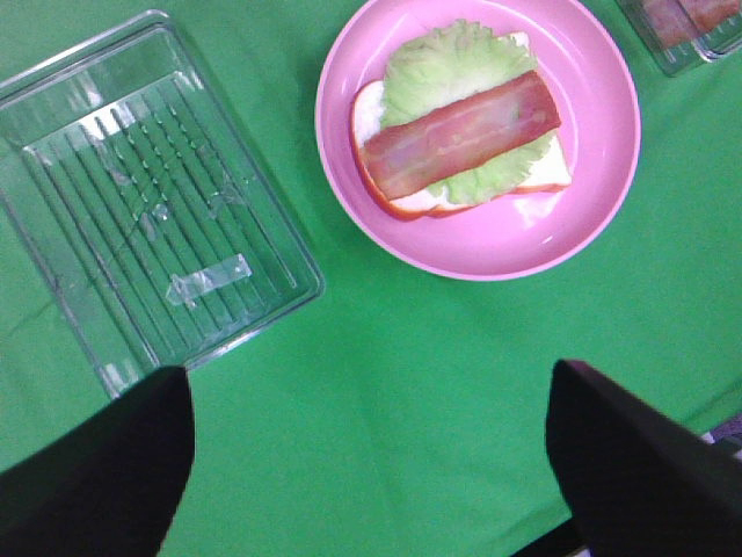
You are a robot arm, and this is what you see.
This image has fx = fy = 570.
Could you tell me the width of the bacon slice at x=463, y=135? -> 4.2 cm.
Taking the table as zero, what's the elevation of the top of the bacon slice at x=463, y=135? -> 3.3 cm.
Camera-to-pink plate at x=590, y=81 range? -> 39.3 cm.
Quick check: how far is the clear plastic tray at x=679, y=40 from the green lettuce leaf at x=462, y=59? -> 15.0 cm.
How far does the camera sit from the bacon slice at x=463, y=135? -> 36.4 cm.
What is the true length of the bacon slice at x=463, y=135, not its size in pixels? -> 12.7 cm.
